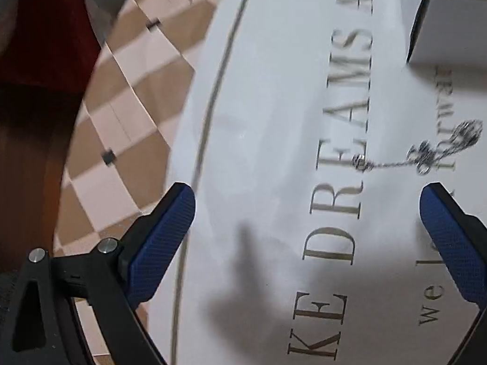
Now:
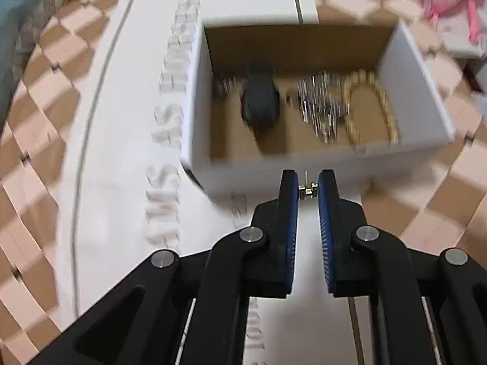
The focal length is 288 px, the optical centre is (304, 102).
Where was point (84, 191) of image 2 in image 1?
[238, 53]
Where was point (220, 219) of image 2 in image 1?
[421, 92]
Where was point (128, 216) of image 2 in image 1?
[300, 81]
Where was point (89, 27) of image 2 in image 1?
out of view
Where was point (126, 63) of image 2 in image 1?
out of view
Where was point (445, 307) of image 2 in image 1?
on the gripper
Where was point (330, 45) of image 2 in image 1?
out of view
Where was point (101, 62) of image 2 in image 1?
out of view
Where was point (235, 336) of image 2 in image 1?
on the gripper
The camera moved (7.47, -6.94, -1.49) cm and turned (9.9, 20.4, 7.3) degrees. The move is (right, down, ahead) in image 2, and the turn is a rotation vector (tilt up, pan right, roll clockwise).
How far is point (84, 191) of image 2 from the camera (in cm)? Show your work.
Match in image 1: (238, 53)
Lens distortion: too large to triangulate
Depth by eye ≈ 18.7 cm
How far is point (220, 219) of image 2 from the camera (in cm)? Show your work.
Match in image 1: (421, 92)
Lens distortion: too large to triangulate
Depth by eye ≈ 20.0 cm
